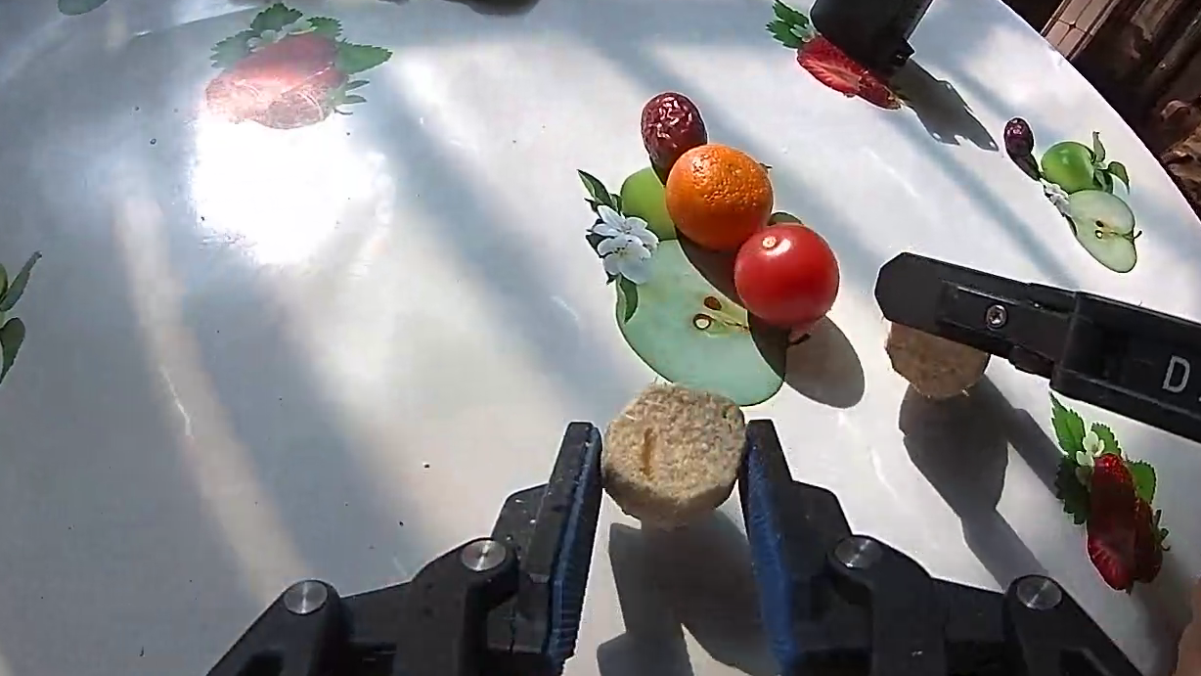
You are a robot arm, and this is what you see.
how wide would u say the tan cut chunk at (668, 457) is 2.5 cm
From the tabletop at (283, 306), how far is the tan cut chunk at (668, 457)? 11.1 cm
